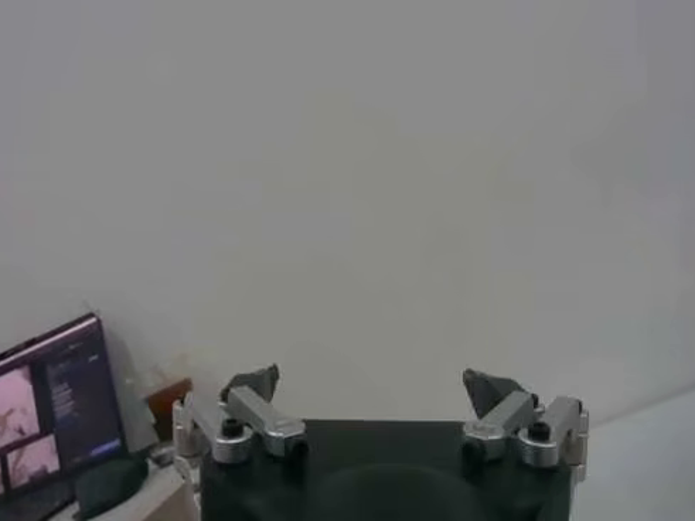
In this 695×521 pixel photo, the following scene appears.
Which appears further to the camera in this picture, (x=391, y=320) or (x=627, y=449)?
(x=391, y=320)

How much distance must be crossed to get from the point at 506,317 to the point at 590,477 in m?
0.223

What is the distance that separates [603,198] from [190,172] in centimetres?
62.0

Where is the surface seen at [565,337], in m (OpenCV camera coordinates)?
(0.308, 0.109, 0.651)

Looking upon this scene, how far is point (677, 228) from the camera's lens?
618 millimetres

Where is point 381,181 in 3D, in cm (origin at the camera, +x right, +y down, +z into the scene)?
(5.0, -11.6, 69.2)

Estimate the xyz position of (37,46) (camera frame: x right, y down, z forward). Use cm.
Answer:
(-52.7, -36.4, 79.3)

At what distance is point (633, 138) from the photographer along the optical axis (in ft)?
2.046

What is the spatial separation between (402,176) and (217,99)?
31.8cm

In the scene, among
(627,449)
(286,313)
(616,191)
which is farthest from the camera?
(286,313)

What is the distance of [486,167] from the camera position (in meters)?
0.662

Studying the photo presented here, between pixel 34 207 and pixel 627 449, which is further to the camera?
pixel 34 207

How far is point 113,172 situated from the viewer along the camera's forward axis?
2.553 feet

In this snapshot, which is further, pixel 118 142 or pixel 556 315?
pixel 118 142

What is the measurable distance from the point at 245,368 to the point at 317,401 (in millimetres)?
128

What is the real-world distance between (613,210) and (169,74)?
0.702 meters

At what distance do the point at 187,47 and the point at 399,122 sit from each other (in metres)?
0.363

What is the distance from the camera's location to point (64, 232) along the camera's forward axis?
804 mm

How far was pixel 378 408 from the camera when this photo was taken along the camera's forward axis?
709 millimetres

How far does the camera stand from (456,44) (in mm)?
662

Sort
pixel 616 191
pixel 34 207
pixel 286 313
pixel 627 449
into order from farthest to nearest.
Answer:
pixel 34 207 → pixel 286 313 → pixel 616 191 → pixel 627 449

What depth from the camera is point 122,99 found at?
768 millimetres

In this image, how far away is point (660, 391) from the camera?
0.628 m
